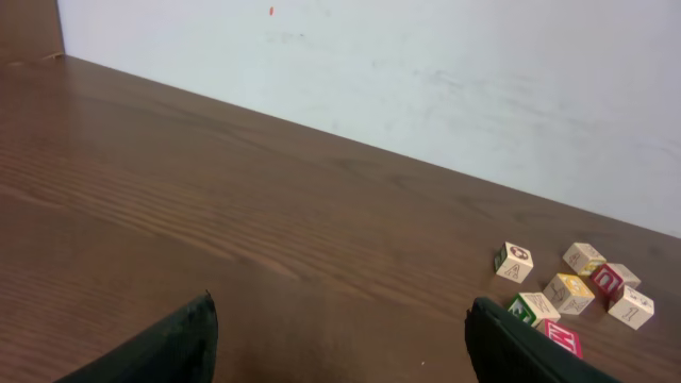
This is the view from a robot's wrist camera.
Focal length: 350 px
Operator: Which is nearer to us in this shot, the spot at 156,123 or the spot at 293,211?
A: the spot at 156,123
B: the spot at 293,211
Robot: B
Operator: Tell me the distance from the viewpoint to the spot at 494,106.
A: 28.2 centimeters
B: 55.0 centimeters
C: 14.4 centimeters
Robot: B
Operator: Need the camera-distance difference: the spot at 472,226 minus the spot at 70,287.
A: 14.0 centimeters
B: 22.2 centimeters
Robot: B
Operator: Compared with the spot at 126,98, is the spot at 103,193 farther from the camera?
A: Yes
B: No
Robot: B
